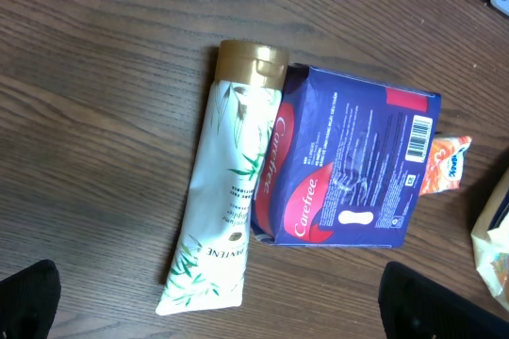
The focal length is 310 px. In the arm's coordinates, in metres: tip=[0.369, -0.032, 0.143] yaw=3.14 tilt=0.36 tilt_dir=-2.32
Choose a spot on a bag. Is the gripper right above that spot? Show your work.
Bag: at (493, 234)
Where the gripper would land: (166, 176)
Gap right in the picture ≈ 0.310 m
Gap up in the picture ≈ -0.064 m
Picture right, in the arm's axes = (cos(yaw), sin(yaw)) = (cos(3.14), sin(3.14)) = (-1.000, 0.002)
Picture up, in the arm's axes = (-sin(yaw), cos(yaw)) = (-0.002, -1.000)
Move = gap right · picture right + gap up · picture up = 0.310 · (-1.000, 0.002) + (-0.064) · (-0.002, -1.000) = (-0.310, 0.065) m
Target = tip + move = (0.369, -0.032) + (-0.310, 0.065) = (0.059, 0.033) m
Length of the move = √((-0.310)² + 0.065²) = 0.317 m
Lined up (within 0.02 m)? 0.317 ≥ 0.02, so no
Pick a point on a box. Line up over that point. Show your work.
Box: at (336, 196)
Where the gripper would land: (166, 176)
Gap right in the picture ≈ 0.111 m
Gap up in the picture ≈ -0.006 m
Picture right, in the arm's axes = (cos(yaw), sin(yaw)) = (cos(3.14), sin(3.14)) = (-1.000, 0.002)
Picture up, in the arm's axes = (-sin(yaw), cos(yaw)) = (-0.002, -1.000)
Move = gap right · picture right + gap up · picture up = 0.111 · (-1.000, 0.002) + (-0.006) · (-0.002, -1.000) = (-0.111, 0.006) m
Target = tip + move = (0.369, -0.032) + (-0.111, 0.006) = (0.258, -0.026) m
Length of the move = √((-0.111)² + 0.006²) = 0.111 m
Lined up to begin with (within 0.02 m)? 0.111 ≥ 0.02, so no
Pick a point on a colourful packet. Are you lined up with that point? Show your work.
Colourful packet: at (450, 146)
Where the gripper would land: (166, 176)
Gap right in the picture ≈ 0.239 m
Gap up in the picture ≈ 0.023 m
Picture right, in the arm's axes = (cos(yaw), sin(yaw)) = (cos(3.14), sin(3.14)) = (-1.000, 0.002)
Picture up, in the arm's axes = (-sin(yaw), cos(yaw)) = (-0.002, -1.000)
Move = gap right · picture right + gap up · picture up = 0.239 · (-1.000, 0.002) + 0.023 · (-0.002, -1.000) = (-0.239, -0.023) m
Target = tip + move = (0.369, -0.032) + (-0.239, -0.023) = (0.130, -0.055) m
Length of the move = √((-0.239)² + (-0.023)²) = 0.240 m
Lined up (within 0.02 m)? 0.240 ≥ 0.02, so no
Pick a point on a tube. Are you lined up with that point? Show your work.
Tube: at (205, 283)
Where the gripper would land: (166, 176)
Gap right in the picture ≈ 0.024 m
Gap up in the picture ≈ -0.078 m
Picture right, in the arm's axes = (cos(yaw), sin(yaw)) = (cos(3.14), sin(3.14)) = (-1.000, 0.002)
Picture up, in the arm's axes = (-sin(yaw), cos(yaw)) = (-0.002, -1.000)
Move = gap right · picture right + gap up · picture up = 0.024 · (-1.000, 0.002) + (-0.078) · (-0.002, -1.000) = (-0.024, 0.078) m
Target = tip + move = (0.369, -0.032) + (-0.024, 0.078) = (0.345, 0.046) m
Length of the move = √((-0.024)² + 0.078²) = 0.082 m
Lined up (within 0.02 m)? 0.082 ≥ 0.02, so no
